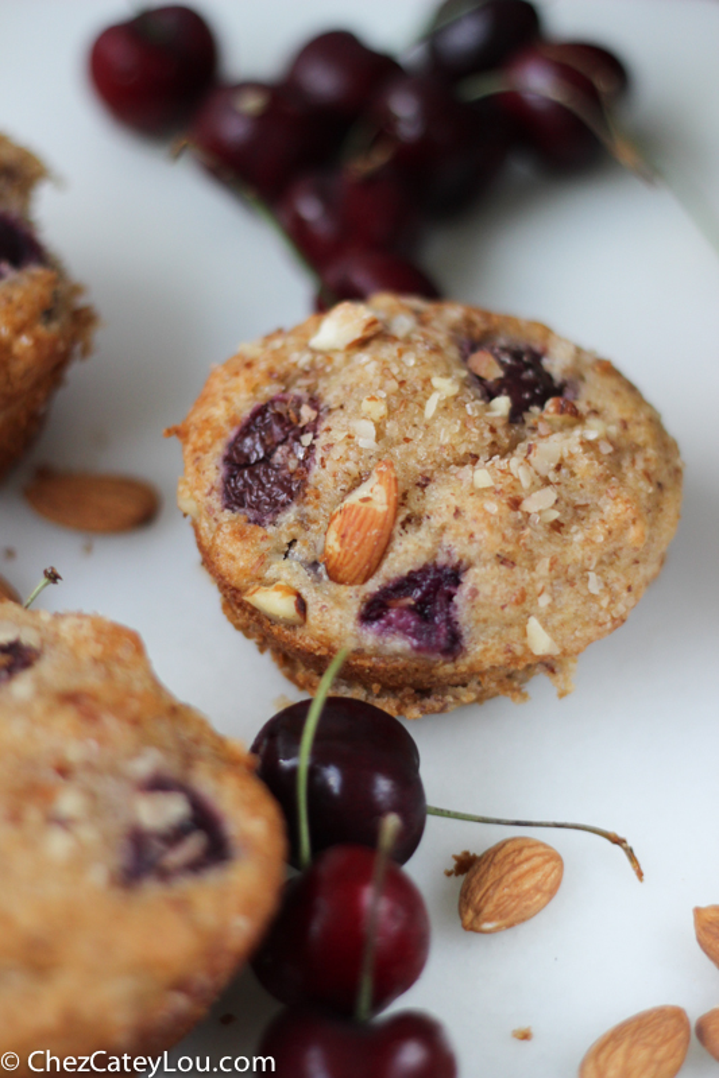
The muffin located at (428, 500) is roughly 2.9 inches across.
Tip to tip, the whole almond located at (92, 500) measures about 0.9 inches.
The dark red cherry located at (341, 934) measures 0.9 inches across.
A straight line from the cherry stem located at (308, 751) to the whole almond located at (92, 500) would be 3.4 inches long.
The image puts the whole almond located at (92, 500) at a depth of 10.8 inches.
